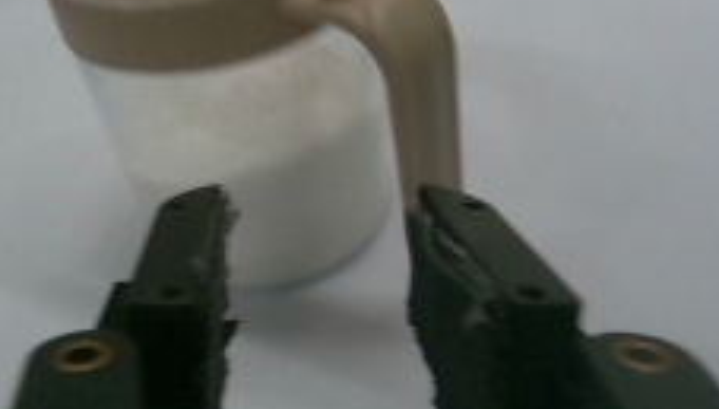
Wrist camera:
pixel x=600, y=372 depth from viewpoint: 7.0 cm.
pixel x=521, y=118 depth (from camera): 24.5 cm.
measured distance the jug near x=226, y=74 to pixel x=543, y=324: 9.1 cm.
true distance pixel x=565, y=340 to pixel x=600, y=372: 0.6 cm.
sensor-to-jug near x=226, y=74 distance: 14.2 cm.
pixel x=543, y=324 distance from viewpoint: 7.5 cm.
pixel x=565, y=340 distance from lens: 7.6 cm.
depth at pixel x=42, y=109: 27.7 cm.
